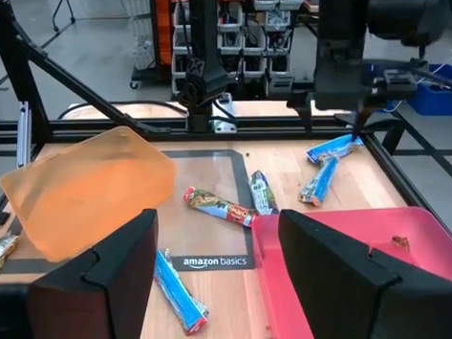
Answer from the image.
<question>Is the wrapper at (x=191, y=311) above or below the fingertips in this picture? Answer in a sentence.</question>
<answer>In the picture, the wrapper at (x=191, y=311) is below the fingertips.</answer>
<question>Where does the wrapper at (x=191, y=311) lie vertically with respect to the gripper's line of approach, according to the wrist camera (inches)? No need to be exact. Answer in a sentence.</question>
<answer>I'd say 10 inches down.</answer>
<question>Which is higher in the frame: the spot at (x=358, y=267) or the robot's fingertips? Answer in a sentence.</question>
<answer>The robot's fingertips are higher in the frame.</answer>
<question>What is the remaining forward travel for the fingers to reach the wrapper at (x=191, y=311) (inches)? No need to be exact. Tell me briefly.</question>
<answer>8 inches forward.</answer>
